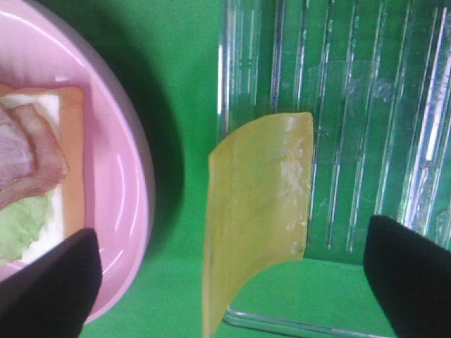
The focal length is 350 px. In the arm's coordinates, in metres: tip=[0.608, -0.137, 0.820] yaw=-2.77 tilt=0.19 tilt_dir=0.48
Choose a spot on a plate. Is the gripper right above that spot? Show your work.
Plate: at (44, 53)
Where the gripper would land: (233, 218)
Offset right in the image ≈ -0.109 m
Offset up in the image ≈ 0.052 m
Image right, in the arm's axes = (cos(yaw), sin(yaw)) = (cos(-2.77), sin(-2.77)) = (-0.932, -0.363)
Image up, in the arm's axes = (-sin(yaw), cos(yaw)) = (0.363, -0.932)
Move = offset right · image right + offset up · image up = -0.109 · (-0.932, -0.363) + 0.052 · (0.363, -0.932) = (0.120, -0.009) m
New position = tip + move = (0.608, -0.137) + (0.120, -0.009) = (0.728, -0.146) m
Length of the move = √(0.120² + (-0.009)²) = 0.120 m
Lined up (within 0.02 m)? 0.120 ≥ 0.02, so no
